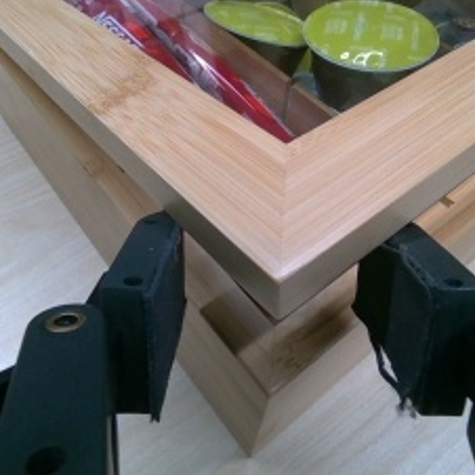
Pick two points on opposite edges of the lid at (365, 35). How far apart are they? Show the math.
Real span ≈ 5.2 cm
Opposite edges: (305, 35), (438, 35)
Span in the image = 438 - 305 = 133 px
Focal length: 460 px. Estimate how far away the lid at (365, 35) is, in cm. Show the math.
Distance = focal length · real span / span in the image = 460 · 5.2 / 133 = 18.0 cm
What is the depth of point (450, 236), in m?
0.116
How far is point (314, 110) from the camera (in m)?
0.162
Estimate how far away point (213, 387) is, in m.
0.143
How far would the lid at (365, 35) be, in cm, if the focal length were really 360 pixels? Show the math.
Distance = focal length · real span / span in the image = 360 · 5.2 / 133 = 14.1 cm
